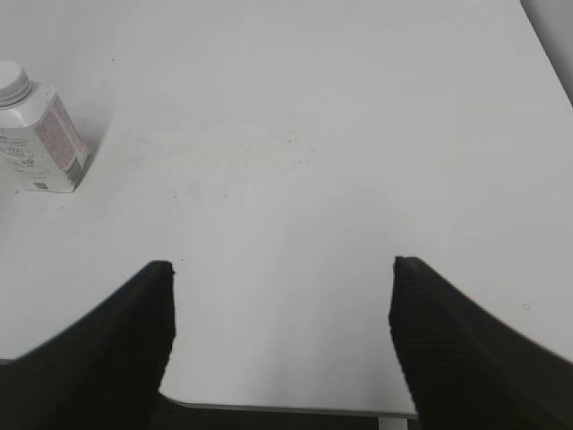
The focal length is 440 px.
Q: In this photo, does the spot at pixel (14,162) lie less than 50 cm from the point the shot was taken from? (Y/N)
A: Y.
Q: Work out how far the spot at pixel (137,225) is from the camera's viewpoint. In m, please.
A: 0.414
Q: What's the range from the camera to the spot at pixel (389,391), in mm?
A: 325
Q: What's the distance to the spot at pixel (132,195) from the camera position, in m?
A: 0.435
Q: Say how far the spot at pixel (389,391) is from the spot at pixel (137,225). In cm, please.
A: 26.1
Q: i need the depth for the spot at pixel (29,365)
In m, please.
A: 0.072
